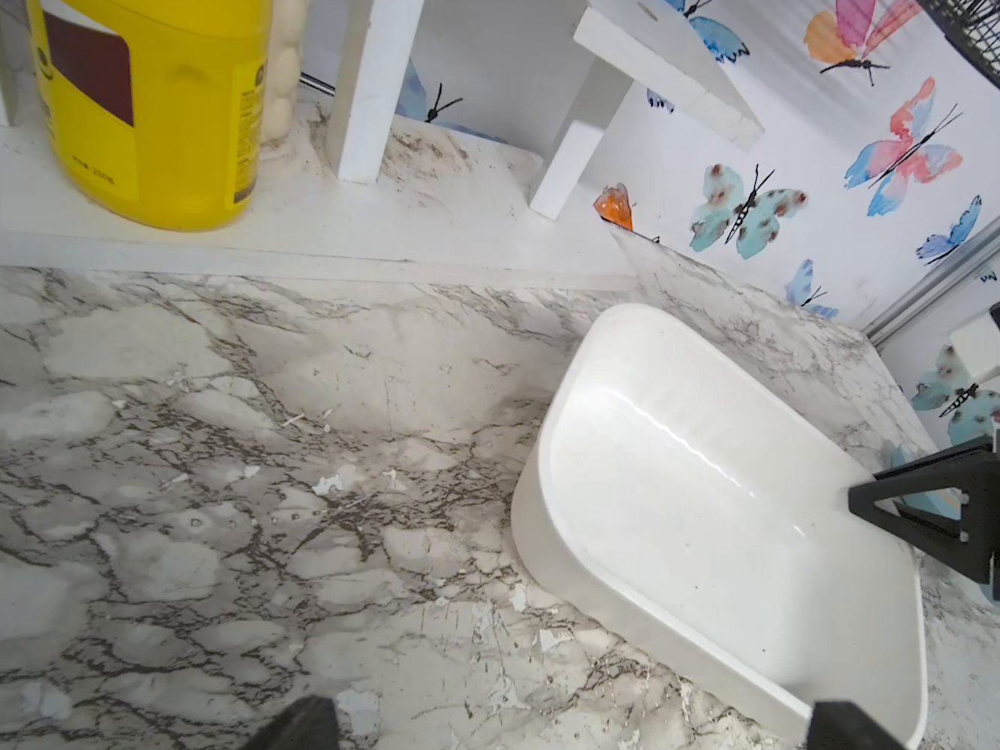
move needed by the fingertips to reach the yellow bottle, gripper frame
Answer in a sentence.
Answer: Getting the fingertips onto the yellow bottle requires moving 0.151 metres to the left, 0.109 metres up and 0.154 metres forward.
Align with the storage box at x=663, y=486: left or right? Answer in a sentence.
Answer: The storage box lies to the gripper's right.
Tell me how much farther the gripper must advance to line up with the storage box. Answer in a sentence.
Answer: Only counting the approach direction, the storage box is forward of the fingertip plane by 0.211 metres.
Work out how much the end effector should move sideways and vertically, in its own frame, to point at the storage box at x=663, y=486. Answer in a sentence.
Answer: To center the storage box at x=663, y=486 on the tool axis, the gripper moves 0.059 metres to the right and 0.083 metres down.
